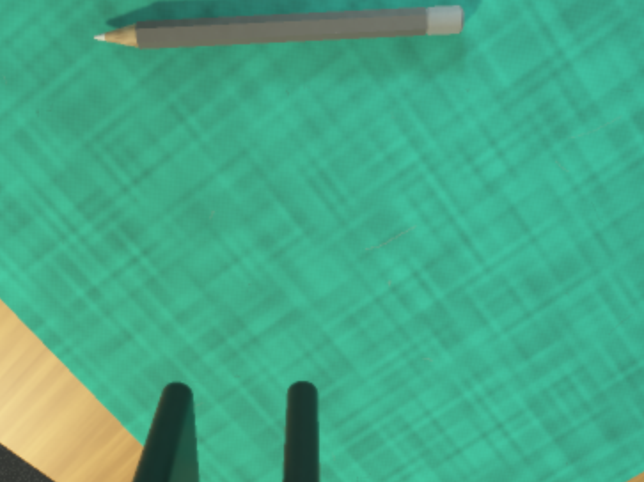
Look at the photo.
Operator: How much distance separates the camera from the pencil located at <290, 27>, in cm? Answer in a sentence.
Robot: Seen from the camera, the pencil located at <290, 27> lies at a depth of 23.1 centimeters.
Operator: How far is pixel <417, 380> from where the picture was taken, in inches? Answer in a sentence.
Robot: In this image, the depth of pixel <417, 380> is roughly 11.1 inches.
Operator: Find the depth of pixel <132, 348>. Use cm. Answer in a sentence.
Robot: The estimated depth of pixel <132, 348> from the camera is 27.5 centimeters.
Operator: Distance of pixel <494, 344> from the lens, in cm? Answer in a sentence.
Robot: The z-distance from the camera to pixel <494, 344> is 27.8 centimeters.
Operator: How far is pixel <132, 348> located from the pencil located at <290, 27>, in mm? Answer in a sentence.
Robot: A straight line from pixel <132, 348> to the pencil located at <290, 27> would be 131 millimeters long.
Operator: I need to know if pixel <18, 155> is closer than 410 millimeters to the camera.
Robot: Yes
